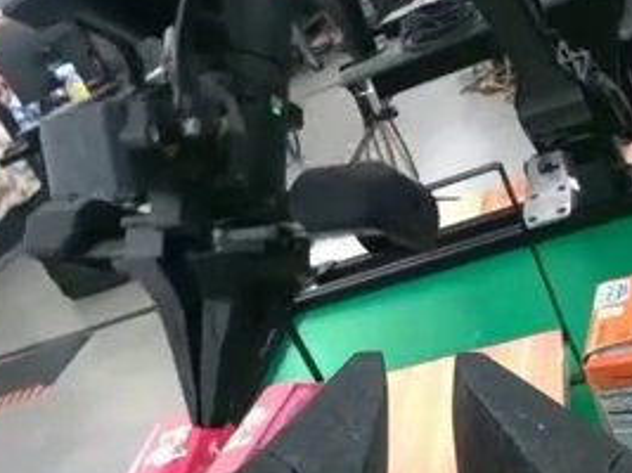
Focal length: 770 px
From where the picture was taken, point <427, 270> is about 823mm away.
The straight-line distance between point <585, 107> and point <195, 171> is 485mm.
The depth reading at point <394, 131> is 1411mm.
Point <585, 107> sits 675mm from the camera.
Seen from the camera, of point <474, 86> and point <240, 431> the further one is point <474, 86>.
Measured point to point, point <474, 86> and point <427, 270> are 3823mm apart.
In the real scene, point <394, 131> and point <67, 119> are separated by 1159mm, point to point.
